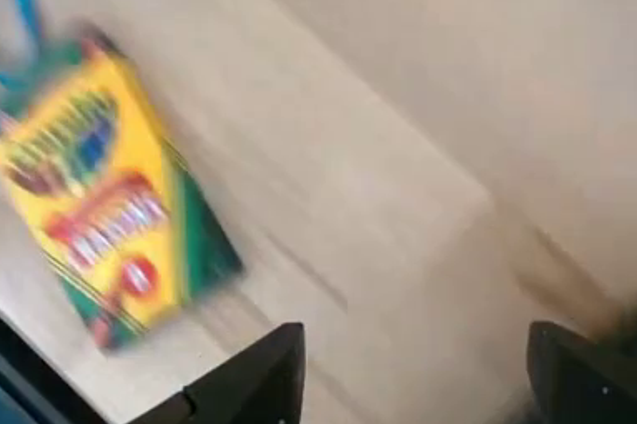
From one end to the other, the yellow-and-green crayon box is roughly 11.5 centimeters.
